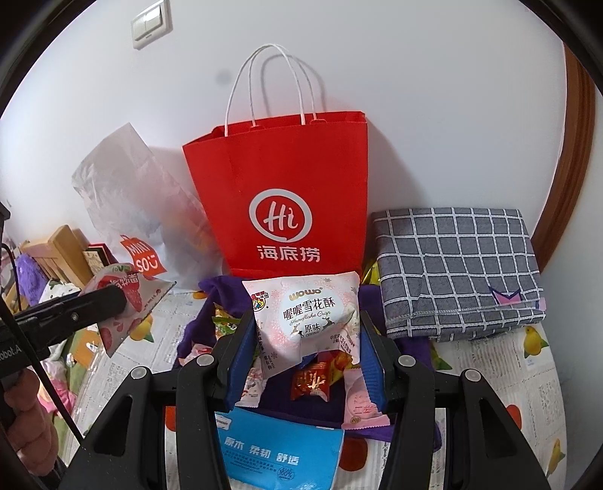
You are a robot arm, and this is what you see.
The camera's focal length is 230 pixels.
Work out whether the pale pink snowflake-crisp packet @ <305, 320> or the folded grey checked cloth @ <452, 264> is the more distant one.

the folded grey checked cloth

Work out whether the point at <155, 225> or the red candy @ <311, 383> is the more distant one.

the point at <155, 225>

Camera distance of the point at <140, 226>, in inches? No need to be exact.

11 inches

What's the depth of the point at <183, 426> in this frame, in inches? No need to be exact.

2 inches

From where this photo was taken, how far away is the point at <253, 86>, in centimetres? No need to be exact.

27 centimetres

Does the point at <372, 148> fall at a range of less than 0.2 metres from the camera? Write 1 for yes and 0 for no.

0

